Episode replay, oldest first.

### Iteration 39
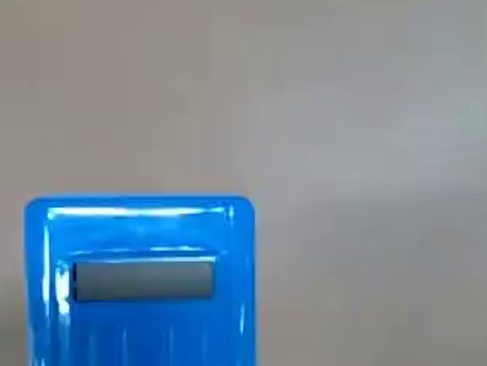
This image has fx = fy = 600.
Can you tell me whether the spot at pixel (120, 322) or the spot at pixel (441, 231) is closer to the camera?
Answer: spot at pixel (120, 322)
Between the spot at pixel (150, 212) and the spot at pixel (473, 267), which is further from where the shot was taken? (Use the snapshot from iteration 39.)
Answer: spot at pixel (473, 267)

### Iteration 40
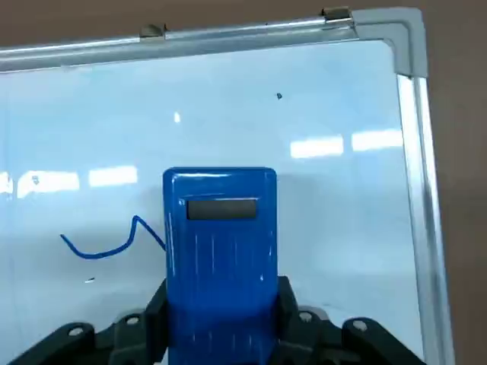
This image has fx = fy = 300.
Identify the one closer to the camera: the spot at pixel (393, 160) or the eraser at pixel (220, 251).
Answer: eraser at pixel (220, 251)
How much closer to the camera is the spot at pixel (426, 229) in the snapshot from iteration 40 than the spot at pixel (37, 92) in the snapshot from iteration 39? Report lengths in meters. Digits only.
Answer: 0.089

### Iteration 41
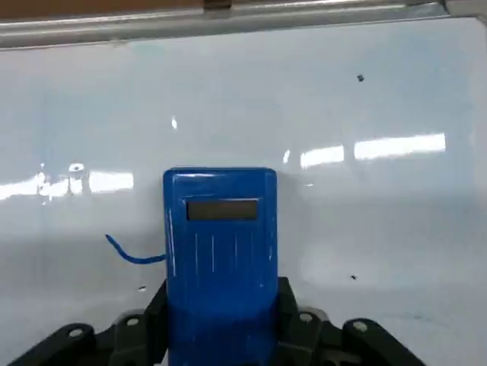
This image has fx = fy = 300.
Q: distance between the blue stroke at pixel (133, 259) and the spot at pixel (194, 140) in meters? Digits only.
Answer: 0.077
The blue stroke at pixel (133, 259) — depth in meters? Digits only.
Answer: 0.167
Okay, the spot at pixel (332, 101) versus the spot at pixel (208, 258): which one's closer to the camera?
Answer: spot at pixel (208, 258)
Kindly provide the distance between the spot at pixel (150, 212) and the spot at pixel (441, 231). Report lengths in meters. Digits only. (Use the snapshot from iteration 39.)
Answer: 0.188
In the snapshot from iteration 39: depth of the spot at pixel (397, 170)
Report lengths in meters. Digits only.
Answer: 0.277

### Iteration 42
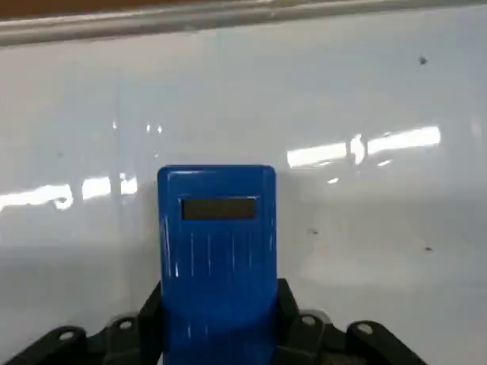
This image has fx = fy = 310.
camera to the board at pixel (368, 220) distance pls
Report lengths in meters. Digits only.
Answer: 0.188
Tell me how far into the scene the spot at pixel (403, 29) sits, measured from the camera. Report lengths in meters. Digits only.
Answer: 0.197
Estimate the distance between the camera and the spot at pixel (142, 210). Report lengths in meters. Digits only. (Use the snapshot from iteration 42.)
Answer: 0.184
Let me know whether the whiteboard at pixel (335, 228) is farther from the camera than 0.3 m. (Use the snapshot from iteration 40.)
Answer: nope
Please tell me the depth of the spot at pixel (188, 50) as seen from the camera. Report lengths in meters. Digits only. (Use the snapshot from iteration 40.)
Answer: 0.196
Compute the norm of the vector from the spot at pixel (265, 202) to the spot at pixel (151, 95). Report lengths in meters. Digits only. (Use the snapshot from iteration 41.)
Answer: 0.099
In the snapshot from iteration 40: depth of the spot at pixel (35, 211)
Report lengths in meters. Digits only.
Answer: 0.197
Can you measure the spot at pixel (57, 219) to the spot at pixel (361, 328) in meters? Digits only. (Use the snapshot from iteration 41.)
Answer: 0.165
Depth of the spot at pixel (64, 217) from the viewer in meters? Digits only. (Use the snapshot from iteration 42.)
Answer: 0.182
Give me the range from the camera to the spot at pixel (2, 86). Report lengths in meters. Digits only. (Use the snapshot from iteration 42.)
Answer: 0.187
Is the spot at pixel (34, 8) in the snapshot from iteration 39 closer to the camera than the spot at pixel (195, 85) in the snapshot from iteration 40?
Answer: nope
